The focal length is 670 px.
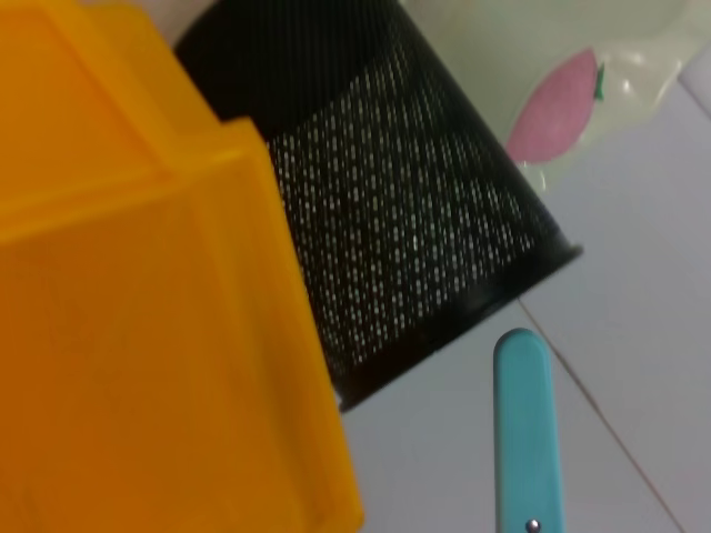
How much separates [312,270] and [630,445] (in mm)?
390

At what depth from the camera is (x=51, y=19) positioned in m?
0.10

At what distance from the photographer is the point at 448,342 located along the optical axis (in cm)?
15.4

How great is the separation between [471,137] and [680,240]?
49.7cm

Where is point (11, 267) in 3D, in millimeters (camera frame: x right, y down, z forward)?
(-47, 0, 92)

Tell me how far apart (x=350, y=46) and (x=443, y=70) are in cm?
3.1

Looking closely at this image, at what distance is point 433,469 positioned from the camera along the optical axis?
393mm

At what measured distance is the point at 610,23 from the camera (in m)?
0.22

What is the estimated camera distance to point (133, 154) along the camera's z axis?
98mm

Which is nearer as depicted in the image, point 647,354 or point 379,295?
point 379,295

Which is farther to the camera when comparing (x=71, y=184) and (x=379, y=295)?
(x=379, y=295)

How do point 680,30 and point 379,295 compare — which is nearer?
point 379,295

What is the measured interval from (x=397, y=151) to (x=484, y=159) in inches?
0.95

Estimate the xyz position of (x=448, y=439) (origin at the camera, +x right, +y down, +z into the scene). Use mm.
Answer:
(52, 103, 407)

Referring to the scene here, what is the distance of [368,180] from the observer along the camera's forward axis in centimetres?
16.4

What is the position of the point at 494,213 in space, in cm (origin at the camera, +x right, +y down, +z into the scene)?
(3.3, -1.3, 16.5)

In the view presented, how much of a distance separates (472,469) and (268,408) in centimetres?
32.3

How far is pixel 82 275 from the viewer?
97mm

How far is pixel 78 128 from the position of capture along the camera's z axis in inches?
3.85

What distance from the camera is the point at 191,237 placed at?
0.336 feet

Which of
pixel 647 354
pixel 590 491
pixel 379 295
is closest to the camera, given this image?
pixel 379 295

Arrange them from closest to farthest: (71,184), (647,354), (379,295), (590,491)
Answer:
(71,184), (379,295), (590,491), (647,354)
